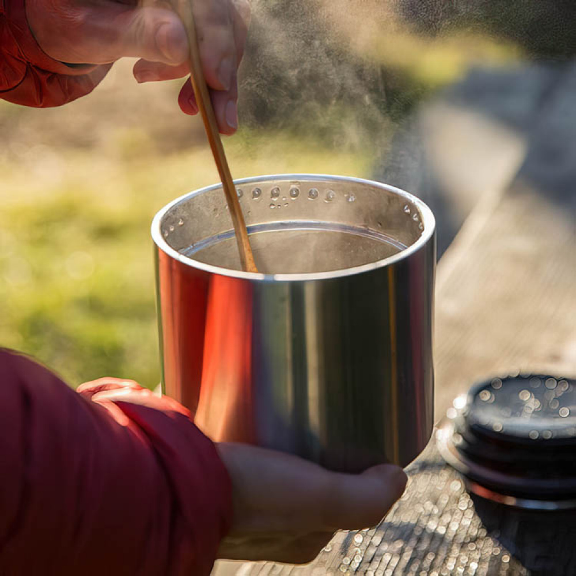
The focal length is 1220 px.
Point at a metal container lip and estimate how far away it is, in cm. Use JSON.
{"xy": [307, 275], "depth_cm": 38.8}
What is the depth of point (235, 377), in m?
0.41
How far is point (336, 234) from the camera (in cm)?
48.4
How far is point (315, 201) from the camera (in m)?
0.47
